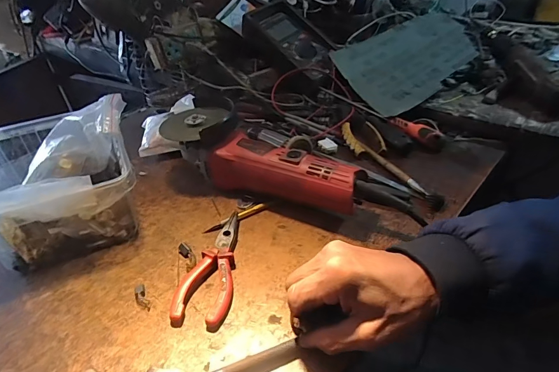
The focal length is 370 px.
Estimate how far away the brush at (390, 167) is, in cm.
51.6
